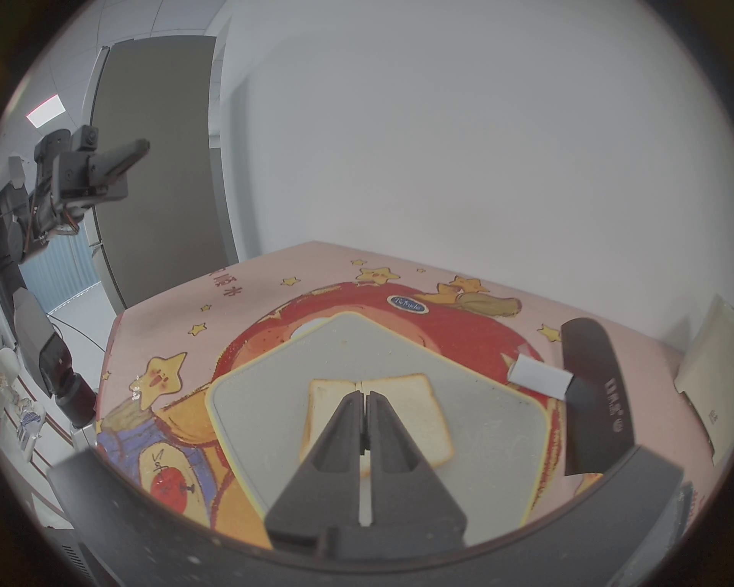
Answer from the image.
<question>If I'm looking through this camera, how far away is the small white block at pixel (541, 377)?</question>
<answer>137 millimeters.</answer>
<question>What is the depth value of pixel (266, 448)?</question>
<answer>110 millimeters.</answer>
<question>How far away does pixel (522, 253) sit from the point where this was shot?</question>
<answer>303 millimeters.</answer>
